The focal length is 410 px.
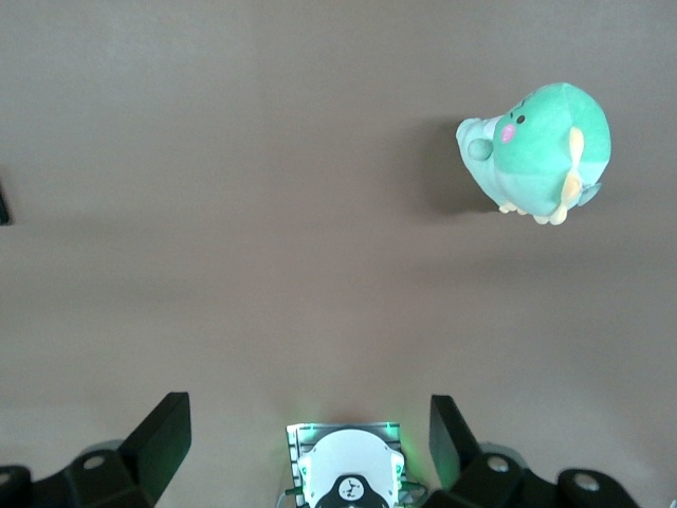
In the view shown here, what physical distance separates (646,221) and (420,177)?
331 millimetres

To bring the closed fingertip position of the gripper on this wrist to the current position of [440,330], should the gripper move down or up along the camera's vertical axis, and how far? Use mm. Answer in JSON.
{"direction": "down", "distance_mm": 58}

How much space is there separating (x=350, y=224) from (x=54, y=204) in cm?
42.1

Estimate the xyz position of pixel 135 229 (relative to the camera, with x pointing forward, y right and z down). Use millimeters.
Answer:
(587, -296, -38)

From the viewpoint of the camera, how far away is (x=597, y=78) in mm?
509

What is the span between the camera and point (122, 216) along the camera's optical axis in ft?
1.90

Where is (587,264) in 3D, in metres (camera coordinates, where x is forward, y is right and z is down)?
(0.598, 0.363, 0.012)

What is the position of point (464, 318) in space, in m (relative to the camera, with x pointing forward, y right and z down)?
(0.633, 0.191, 0.097)

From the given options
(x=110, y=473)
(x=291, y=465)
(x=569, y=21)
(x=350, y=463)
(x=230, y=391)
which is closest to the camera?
(x=110, y=473)

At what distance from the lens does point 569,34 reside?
492 millimetres

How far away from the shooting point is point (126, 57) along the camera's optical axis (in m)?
0.51

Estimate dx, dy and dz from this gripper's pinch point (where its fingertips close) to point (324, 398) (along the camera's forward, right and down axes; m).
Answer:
(0.528, -0.018, 0.182)

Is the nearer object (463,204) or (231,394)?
(463,204)

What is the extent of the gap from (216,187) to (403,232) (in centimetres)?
26.9

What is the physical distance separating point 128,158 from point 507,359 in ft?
2.10

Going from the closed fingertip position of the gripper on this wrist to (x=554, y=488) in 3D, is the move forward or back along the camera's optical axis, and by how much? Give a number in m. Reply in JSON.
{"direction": "back", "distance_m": 0.063}

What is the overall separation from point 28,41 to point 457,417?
645 millimetres

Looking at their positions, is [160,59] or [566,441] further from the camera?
[566,441]

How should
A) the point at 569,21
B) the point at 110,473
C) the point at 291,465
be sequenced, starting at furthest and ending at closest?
the point at 291,465, the point at 569,21, the point at 110,473

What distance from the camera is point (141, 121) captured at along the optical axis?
533mm

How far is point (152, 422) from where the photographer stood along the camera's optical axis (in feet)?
0.41

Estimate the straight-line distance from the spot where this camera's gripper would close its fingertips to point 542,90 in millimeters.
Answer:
367

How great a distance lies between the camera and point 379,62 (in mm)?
506

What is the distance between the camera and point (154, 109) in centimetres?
52.8

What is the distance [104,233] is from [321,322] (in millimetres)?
344

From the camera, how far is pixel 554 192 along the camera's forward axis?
382 mm
